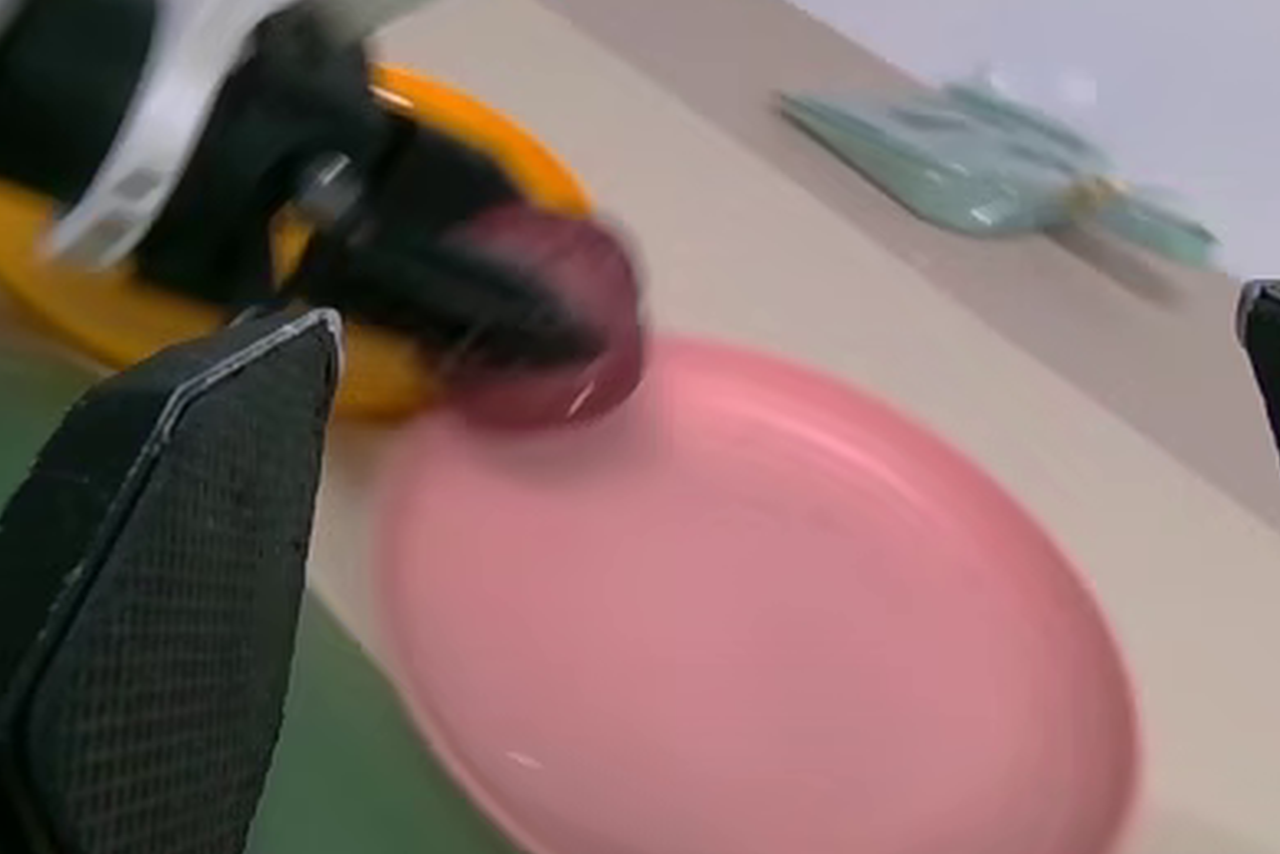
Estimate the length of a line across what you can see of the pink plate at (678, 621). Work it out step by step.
True size ≈ 18.3 cm
Edge pixels: (388, 476), (1113, 839)
Apparent size = √((1113 − 388)² + (839 − 476)²) = 811 px
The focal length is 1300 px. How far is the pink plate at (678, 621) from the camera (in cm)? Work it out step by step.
Distance from the camera = focal length × true size / apparent size = 1300 × 18.3 / 811 = 29.3 cm
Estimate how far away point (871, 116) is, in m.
0.62
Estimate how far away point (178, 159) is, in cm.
23.9
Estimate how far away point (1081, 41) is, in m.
0.68
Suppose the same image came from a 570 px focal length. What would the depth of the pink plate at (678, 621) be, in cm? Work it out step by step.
Distance from the camera = focal length × true size / apparent size = 570 × 18.3 / 811 = 12.9 cm
